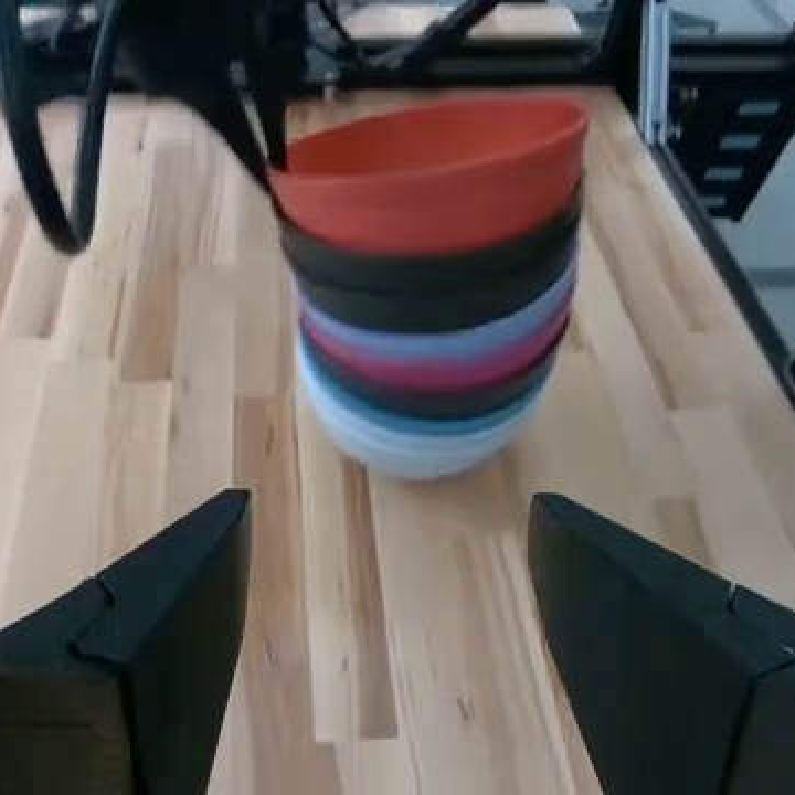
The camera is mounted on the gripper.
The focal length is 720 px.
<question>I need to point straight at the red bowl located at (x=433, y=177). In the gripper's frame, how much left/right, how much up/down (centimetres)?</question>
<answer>right 2.7, then up 4.3</answer>
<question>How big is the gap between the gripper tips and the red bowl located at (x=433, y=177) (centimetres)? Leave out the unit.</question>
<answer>20.5</answer>
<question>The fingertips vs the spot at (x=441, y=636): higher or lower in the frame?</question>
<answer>higher</answer>
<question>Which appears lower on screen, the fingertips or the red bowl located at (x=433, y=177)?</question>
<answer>the fingertips</answer>
